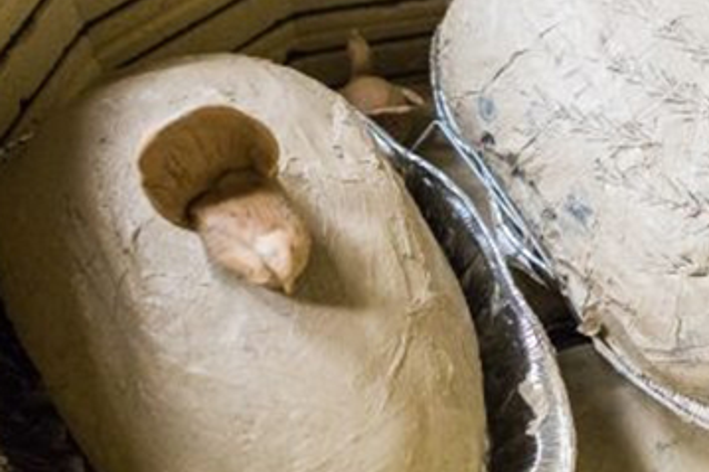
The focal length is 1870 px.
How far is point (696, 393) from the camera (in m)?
1.285
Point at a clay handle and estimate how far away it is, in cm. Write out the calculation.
Position in the image: (228, 194)
Edge pixels: (170, 123), (295, 283)
Size in pixels = √((295 − 170)² + (283 − 123)²) = 203 px
Real size ≈ 12.0 cm
Distance from the camera = focal length × real size / size in pixels = 1870 × 12.0 / 203 = 110.5 cm
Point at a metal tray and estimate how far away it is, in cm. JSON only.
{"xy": [672, 399], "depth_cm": 130.0}
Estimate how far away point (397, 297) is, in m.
1.184
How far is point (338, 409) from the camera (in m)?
1.141
